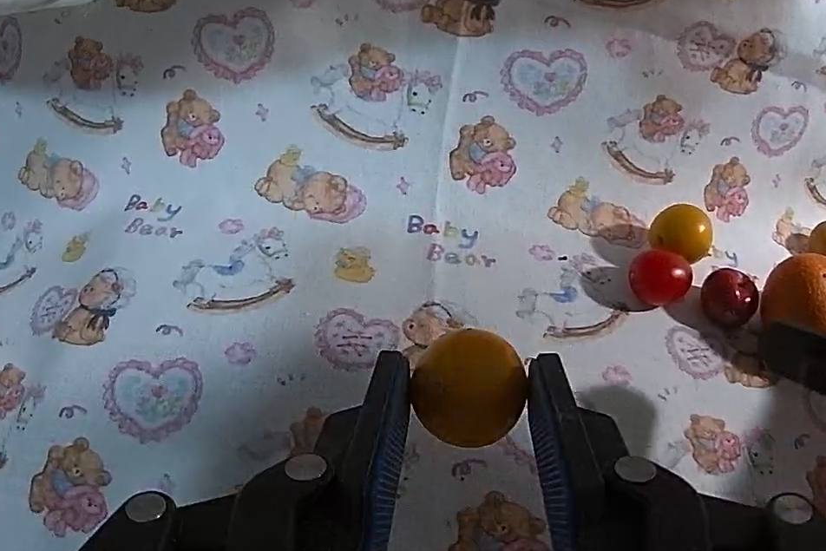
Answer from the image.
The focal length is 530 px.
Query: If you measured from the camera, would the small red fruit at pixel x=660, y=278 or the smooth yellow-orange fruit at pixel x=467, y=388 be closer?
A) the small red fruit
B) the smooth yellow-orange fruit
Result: B
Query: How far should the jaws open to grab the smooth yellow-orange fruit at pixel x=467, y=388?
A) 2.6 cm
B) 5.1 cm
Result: A
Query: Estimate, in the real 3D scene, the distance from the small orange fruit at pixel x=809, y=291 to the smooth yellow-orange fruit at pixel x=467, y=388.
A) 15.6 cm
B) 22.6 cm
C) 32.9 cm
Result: A
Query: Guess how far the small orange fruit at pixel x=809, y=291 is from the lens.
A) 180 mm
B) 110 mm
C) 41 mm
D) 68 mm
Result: A
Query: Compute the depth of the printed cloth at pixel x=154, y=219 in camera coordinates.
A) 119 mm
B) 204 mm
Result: B
